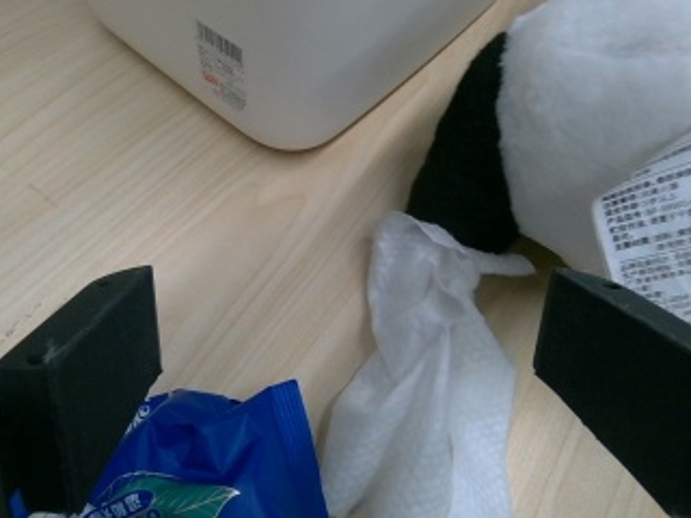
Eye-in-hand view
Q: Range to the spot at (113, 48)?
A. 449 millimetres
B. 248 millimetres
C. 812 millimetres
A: B
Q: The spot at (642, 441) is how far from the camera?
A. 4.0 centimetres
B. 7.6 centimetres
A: B
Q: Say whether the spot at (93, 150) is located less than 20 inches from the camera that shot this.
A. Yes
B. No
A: A
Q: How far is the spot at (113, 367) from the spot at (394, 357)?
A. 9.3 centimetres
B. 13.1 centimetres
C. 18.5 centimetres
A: B
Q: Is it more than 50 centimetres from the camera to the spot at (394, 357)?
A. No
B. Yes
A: A
